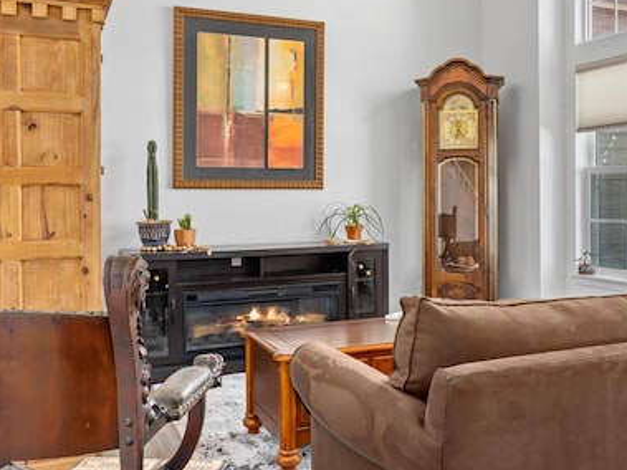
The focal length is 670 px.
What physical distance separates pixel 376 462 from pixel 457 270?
3708mm

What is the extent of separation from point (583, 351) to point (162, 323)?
10.4ft

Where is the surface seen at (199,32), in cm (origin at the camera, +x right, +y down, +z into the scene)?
(-83, -147, 488)

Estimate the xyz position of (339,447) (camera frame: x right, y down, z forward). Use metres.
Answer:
(0.08, 0.65, 2.03)

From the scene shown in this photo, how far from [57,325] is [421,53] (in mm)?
5003

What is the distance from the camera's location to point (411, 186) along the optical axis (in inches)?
220

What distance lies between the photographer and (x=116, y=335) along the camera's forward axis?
1.13 metres

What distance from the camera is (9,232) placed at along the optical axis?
8.32 ft

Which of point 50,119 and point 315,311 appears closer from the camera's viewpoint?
point 50,119

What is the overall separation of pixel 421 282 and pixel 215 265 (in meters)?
1.86

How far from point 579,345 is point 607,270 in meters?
3.62

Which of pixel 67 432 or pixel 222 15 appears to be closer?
pixel 67 432

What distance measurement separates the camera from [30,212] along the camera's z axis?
2.57 metres

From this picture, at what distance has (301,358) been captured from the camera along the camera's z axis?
2.17 meters

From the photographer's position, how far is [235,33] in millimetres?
4981

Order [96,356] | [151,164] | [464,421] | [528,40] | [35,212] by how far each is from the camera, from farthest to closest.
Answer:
1. [528,40]
2. [151,164]
3. [35,212]
4. [464,421]
5. [96,356]

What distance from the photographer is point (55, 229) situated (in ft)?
8.54

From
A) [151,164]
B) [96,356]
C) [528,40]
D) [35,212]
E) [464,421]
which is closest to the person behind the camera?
[96,356]

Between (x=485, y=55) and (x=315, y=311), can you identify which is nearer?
(x=315, y=311)

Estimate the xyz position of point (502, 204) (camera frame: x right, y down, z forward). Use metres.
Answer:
(1.58, -0.25, 5.58)

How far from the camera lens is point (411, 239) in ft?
18.4

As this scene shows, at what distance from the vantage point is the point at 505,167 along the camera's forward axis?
551cm

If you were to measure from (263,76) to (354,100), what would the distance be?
2.63 ft
